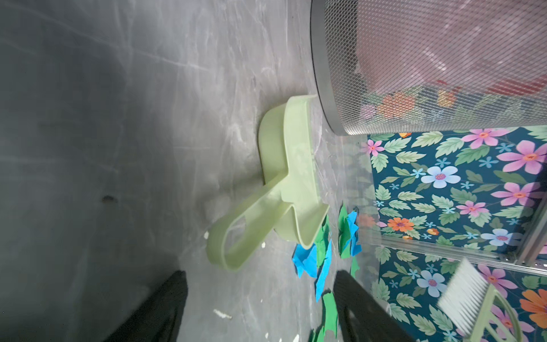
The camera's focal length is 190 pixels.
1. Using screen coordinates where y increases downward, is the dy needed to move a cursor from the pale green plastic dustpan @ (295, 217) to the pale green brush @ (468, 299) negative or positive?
positive
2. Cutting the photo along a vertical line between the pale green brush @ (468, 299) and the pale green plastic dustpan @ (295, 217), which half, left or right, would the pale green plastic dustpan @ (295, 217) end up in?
left
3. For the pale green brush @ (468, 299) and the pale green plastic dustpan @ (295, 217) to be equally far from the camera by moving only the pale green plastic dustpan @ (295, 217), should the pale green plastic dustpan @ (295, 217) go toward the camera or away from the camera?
away from the camera
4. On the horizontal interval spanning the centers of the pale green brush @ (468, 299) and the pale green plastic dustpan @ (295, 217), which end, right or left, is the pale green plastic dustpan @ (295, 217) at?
left
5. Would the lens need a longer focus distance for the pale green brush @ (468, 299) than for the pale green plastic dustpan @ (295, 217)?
yes
